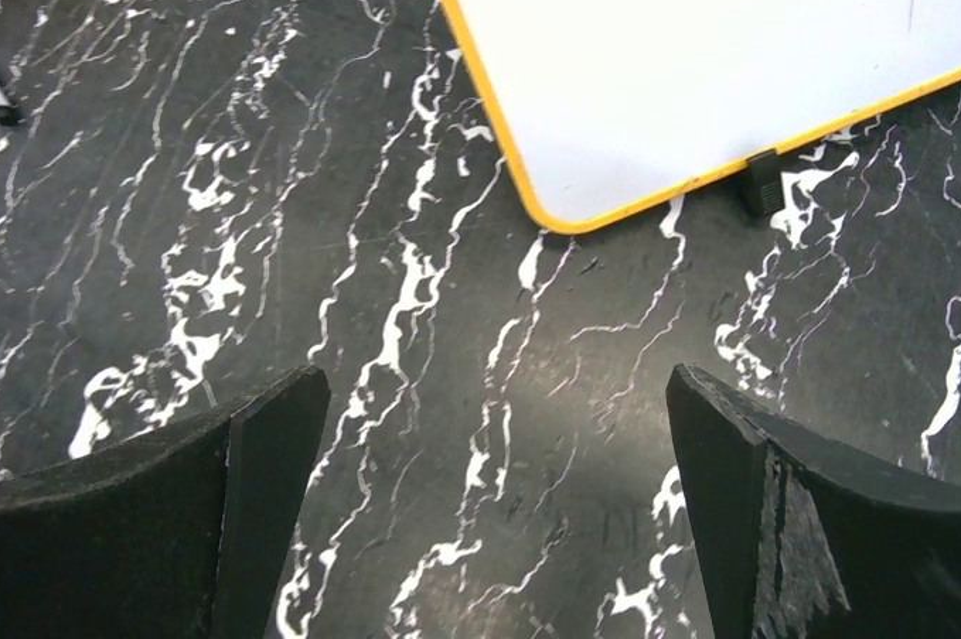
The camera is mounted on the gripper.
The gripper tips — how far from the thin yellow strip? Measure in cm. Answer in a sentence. The distance separating the thin yellow strip from the fingertips is 14.4 centimeters.
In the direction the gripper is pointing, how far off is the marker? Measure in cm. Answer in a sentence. Moving straight along its axis, the tool tip reaches the level of the marker after 23.2 centimeters.
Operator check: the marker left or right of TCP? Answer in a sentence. Aligning the TCP with the marker requires a shift to the left.
